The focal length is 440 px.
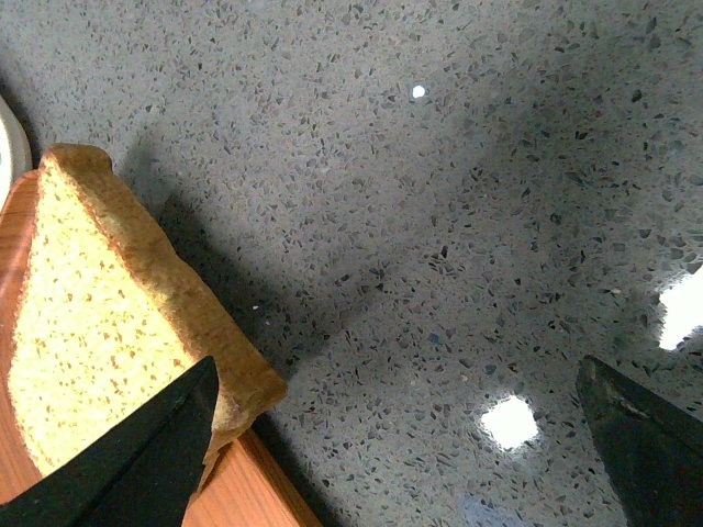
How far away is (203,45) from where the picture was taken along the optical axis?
0.523ft

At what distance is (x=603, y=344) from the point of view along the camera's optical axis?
4.21 inches

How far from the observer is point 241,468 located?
16.1cm

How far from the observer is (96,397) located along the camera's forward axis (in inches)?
6.06

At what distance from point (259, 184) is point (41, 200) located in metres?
0.08

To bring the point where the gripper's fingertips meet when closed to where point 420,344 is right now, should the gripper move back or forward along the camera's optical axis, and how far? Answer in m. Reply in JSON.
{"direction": "forward", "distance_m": 0.029}

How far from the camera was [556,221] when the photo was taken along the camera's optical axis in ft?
0.36

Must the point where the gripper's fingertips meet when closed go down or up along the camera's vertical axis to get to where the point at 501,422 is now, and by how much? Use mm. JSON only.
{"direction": "down", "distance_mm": 20}

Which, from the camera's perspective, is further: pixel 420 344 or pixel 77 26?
pixel 77 26

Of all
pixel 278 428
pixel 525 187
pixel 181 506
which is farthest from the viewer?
pixel 278 428

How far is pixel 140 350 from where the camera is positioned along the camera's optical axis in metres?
0.13

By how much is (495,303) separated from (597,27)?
0.07 metres

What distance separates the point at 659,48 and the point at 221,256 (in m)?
0.14

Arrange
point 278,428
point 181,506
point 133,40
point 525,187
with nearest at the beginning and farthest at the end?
point 181,506
point 525,187
point 278,428
point 133,40

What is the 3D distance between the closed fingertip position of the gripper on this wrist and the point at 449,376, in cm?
3.3

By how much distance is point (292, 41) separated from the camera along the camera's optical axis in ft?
0.47

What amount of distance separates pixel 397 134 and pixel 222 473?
0.14m

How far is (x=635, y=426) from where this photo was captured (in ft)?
0.27

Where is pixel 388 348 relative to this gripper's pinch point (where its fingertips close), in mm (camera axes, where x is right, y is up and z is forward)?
(3, -2, 34)

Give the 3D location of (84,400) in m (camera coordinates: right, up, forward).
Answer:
(-0.099, -0.048, 0.159)

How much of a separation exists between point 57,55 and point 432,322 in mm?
210

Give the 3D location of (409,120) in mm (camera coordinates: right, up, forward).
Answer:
(16, 43, 126)

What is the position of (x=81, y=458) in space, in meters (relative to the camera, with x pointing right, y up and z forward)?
(-0.042, -0.030, 0.068)

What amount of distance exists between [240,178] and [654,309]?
0.13m

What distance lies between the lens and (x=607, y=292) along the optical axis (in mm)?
106

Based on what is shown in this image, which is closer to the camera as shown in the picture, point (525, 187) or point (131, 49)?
point (525, 187)

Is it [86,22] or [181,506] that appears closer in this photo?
[181,506]
